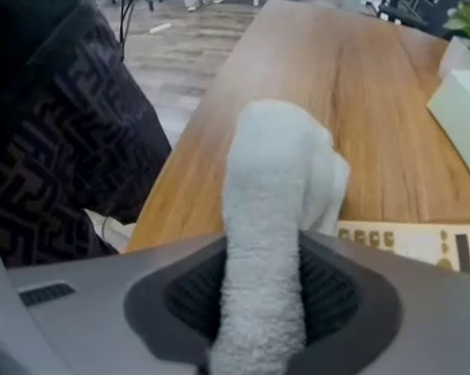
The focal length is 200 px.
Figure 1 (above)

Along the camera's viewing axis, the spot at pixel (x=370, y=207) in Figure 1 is fourteen centimetres out.
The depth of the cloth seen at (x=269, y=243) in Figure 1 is ten centimetres.
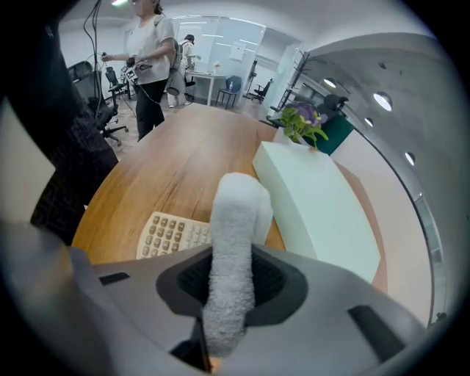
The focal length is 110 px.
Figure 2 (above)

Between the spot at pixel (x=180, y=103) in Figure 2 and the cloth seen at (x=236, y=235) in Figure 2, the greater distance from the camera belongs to the spot at pixel (x=180, y=103) in Figure 2.
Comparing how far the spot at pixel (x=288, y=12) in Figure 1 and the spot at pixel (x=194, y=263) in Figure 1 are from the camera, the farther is the spot at pixel (x=288, y=12) in Figure 1.
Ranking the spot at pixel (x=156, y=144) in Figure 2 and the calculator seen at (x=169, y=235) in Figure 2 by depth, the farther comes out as the spot at pixel (x=156, y=144) in Figure 2.
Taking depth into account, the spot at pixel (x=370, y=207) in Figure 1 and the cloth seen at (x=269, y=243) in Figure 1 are ten centimetres apart.
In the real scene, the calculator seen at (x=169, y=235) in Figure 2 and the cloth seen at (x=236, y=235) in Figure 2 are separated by eight centimetres, point to point.
